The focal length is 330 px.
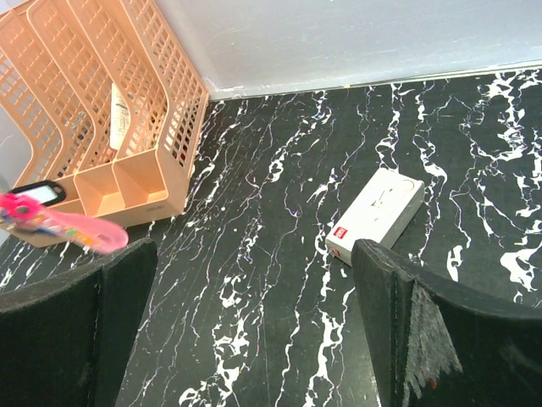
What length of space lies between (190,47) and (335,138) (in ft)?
1.156

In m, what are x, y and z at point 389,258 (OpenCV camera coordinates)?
(0.041, 0.018, 0.114)

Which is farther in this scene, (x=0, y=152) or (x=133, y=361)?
(x=0, y=152)

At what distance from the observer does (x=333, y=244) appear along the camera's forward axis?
1.188ft

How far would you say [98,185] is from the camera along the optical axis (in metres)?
0.561

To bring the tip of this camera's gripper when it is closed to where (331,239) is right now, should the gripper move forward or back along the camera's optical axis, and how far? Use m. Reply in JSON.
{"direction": "forward", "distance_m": 0.211}

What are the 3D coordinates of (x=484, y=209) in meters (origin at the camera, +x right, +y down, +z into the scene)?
(0.228, 0.002, 0.352)

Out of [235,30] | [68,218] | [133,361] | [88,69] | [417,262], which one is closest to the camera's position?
[68,218]

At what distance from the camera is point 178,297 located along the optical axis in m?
0.435

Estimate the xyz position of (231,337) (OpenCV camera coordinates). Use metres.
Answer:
(-0.045, 0.148, 0.375)

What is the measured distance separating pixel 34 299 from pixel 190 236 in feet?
1.379

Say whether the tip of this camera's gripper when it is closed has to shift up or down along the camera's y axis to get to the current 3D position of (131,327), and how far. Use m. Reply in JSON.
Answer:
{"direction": "down", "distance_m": 0.027}

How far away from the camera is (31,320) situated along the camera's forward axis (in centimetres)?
6.8

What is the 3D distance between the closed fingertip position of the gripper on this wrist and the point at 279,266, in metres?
0.264

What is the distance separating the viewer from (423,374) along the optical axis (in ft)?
0.275

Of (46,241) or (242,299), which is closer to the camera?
(242,299)

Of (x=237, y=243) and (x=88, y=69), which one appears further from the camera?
(x=88, y=69)

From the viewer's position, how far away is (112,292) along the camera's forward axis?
10.4 centimetres

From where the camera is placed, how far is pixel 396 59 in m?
0.517

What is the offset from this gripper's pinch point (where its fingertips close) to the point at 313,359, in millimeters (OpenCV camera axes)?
(50, 135, 181)

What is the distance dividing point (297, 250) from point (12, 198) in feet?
0.934

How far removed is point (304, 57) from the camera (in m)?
0.570

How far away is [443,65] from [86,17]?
559 millimetres

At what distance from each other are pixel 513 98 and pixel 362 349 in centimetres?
36.6

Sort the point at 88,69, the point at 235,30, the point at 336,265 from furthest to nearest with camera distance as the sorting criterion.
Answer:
1. the point at 88,69
2. the point at 235,30
3. the point at 336,265

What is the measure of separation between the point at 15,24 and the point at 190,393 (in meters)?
0.674

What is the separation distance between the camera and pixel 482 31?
1.470ft
